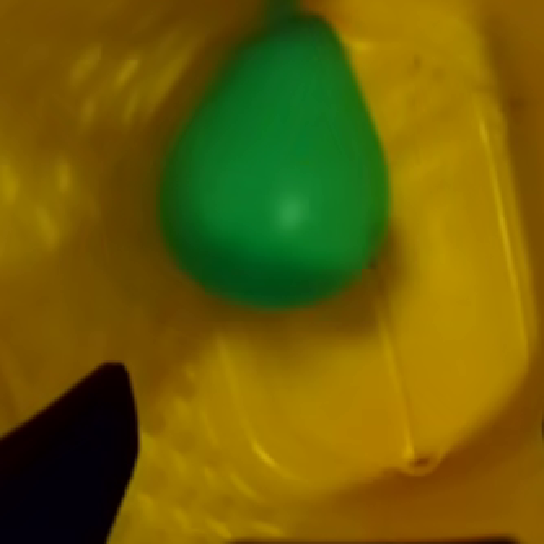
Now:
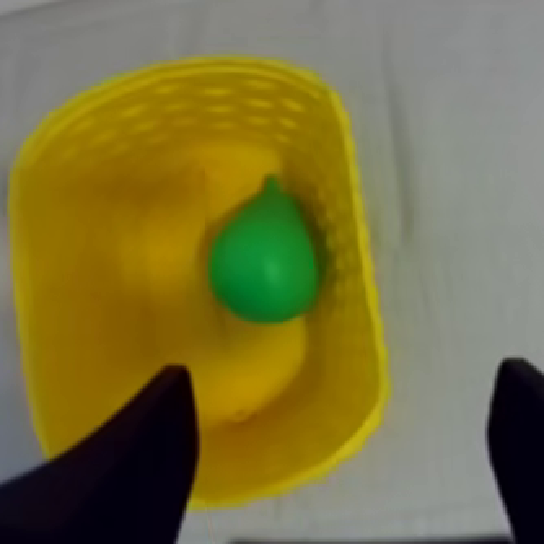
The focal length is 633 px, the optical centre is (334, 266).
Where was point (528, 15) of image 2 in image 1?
out of view
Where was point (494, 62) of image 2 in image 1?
out of view
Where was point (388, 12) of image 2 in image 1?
out of view
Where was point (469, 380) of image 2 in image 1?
out of view
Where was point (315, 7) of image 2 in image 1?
out of view
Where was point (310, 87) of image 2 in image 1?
out of view
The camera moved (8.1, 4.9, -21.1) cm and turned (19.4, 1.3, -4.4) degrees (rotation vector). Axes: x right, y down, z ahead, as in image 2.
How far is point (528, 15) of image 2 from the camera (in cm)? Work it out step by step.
Same point in image 1: out of view, so can't triangulate
Estimated depth ≈ 44.5 cm
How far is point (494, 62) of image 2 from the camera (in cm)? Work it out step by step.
Same point in image 1: out of view, so can't triangulate
Estimated depth ≈ 44.3 cm
